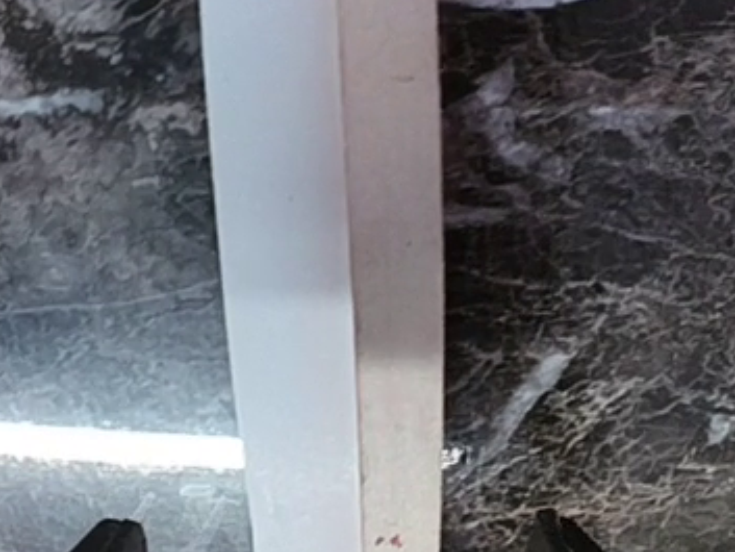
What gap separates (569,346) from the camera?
0.469ft

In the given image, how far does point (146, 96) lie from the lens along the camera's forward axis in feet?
0.43

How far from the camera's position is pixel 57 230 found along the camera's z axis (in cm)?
14.0

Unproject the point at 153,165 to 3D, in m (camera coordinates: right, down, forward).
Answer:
(-0.042, -0.021, 0.134)

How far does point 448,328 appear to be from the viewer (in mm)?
143

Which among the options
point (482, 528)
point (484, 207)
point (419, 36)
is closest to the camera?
point (419, 36)

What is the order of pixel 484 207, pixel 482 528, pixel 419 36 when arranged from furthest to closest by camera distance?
pixel 482 528
pixel 484 207
pixel 419 36

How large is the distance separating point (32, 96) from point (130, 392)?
6.7 centimetres

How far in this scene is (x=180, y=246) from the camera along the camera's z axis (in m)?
0.14

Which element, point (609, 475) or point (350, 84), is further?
point (609, 475)

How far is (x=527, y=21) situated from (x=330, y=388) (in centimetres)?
7.8

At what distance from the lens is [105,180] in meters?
0.14

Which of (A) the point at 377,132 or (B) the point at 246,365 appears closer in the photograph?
(A) the point at 377,132

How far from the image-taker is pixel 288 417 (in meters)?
0.14

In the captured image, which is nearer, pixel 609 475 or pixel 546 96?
pixel 546 96

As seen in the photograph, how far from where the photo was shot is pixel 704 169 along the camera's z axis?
0.13m

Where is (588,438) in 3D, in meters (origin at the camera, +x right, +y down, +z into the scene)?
(0.048, 0.036, 0.149)

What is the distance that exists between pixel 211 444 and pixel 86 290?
0.04 metres

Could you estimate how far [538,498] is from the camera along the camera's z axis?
15.5cm

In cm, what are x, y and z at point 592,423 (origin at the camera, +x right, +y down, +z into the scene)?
(4.9, 3.3, 14.8)

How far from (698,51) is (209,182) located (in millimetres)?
99

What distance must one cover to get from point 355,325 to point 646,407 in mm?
68

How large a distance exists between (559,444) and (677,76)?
8.1 cm
